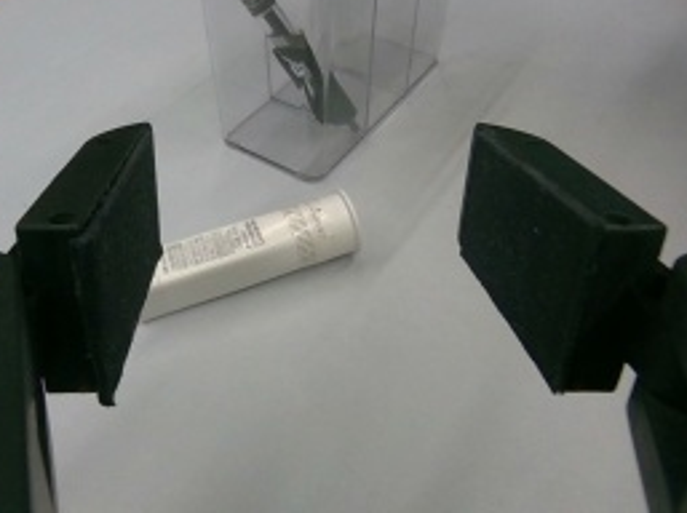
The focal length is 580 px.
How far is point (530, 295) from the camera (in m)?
0.088
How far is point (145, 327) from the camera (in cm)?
21.8
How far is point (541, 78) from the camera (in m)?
0.314
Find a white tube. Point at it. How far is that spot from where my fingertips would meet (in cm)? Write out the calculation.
Where the fingertips would meet: at (295, 167), depth ≈ 10.8 cm
White tube: at (260, 249), depth ≈ 21.4 cm
Ahead = object depth - fingertip depth = 21.4 - 10.8 = 10.6 cm
Right of the fingertips ≈ -0.8 cm
Down from the fingertips ≈ 2.6 cm
Distance = sqrt(ahead^2 + right^2 + down^2) = sqrt(10.6^2 + (-0.8)^2 + 2.6^2) = 10.9 cm
